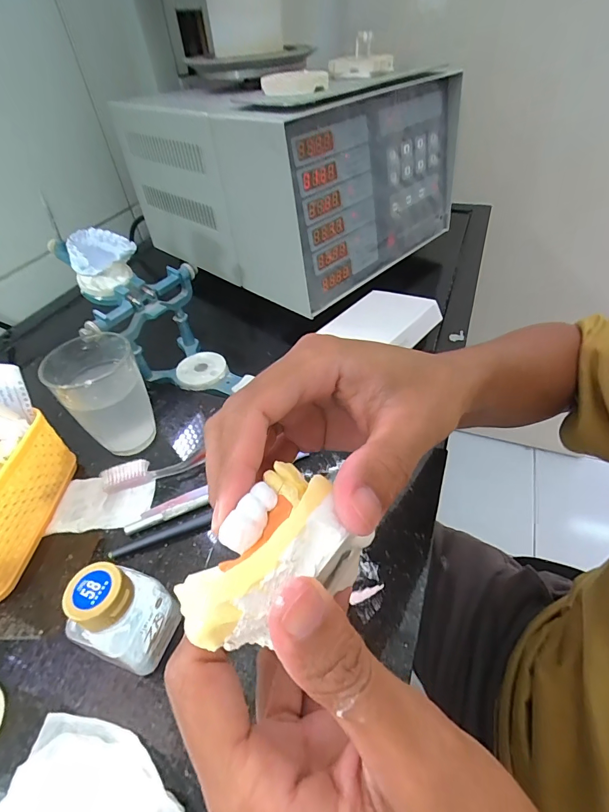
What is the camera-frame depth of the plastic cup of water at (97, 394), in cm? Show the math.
Edge pixels: (63, 343), (151, 444)
True span parallel to the image plane ≈ 11.6 cm
Span in the image = sqrt((151 - 63)^2 + (444 - 343)^2) = 134 px
Focal length ≈ 390 px
Distance from the camera = focal length * true span / span in the image = 390 * 11.6 / 134 = 33.8 cm
